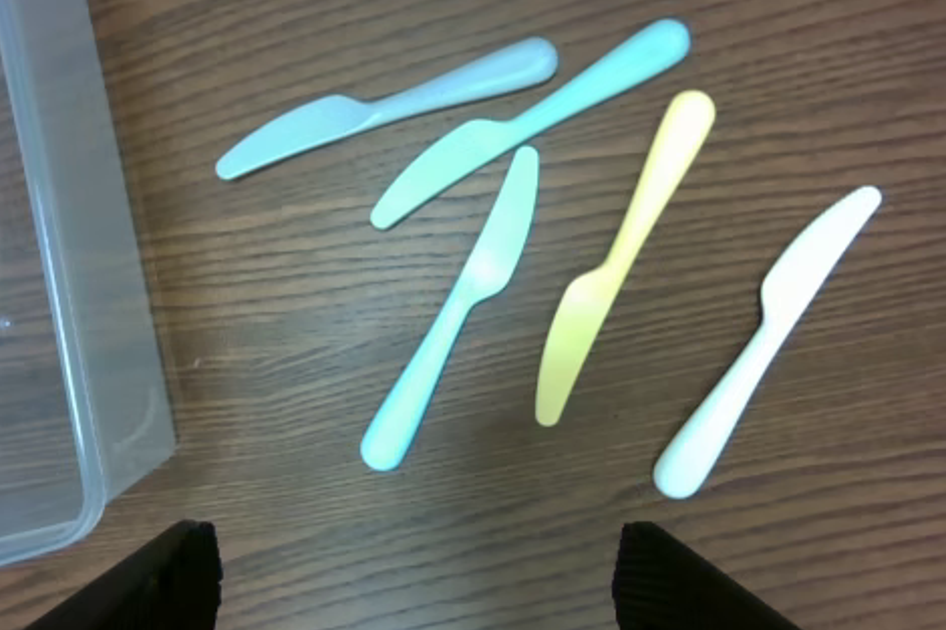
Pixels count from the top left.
how far away is the yellow knife located at 689,113 from the camera in this shot
30.7cm
Robot self-check: advance 37cm in gripper direction; still short of the white knife located at 806,262?
no
How far is the yellow knife located at 689,113 from the tool's pointing line, up or down, in the wrist camera image?
3.2cm up
How much left-right adjustment before the fingers are lined up with the white knife located at 806,262?
18.8cm to the right
Before grasping the yellow knife located at 689,113, should you move the gripper right?
yes
